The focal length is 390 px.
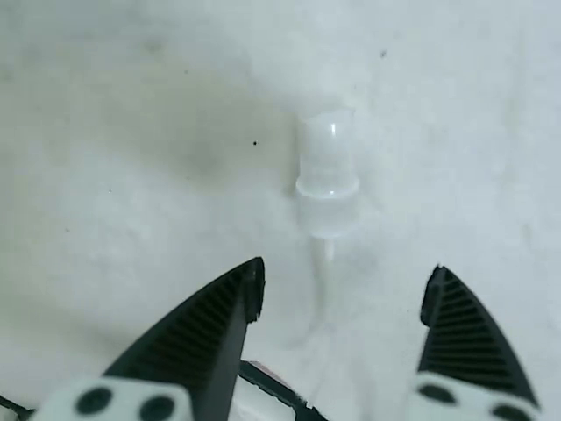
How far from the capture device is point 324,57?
0.397 ft

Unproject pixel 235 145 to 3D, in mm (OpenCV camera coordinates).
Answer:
(-19, -24, 144)

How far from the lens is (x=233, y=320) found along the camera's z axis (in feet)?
0.34

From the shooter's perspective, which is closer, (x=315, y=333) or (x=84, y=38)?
(x=84, y=38)

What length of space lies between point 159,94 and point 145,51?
14 mm

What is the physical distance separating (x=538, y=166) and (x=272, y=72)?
9.4 cm

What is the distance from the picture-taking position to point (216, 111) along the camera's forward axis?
0.450 feet

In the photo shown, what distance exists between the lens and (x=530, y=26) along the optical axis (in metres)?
0.11

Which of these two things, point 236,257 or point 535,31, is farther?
point 236,257

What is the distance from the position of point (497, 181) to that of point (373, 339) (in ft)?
0.35

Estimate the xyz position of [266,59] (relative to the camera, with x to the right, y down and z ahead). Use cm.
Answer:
(-0.7, -4.7, 12.4)

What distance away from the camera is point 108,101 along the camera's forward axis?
140 mm

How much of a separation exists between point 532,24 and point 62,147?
165 mm

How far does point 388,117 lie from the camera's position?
130 mm

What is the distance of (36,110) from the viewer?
147 millimetres

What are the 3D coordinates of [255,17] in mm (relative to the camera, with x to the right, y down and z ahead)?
(-10, -57, 117)

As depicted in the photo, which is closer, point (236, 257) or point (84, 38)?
point (84, 38)

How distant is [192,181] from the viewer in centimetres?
15.7

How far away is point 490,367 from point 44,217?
18.5cm

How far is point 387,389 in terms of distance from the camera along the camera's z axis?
23.4 cm
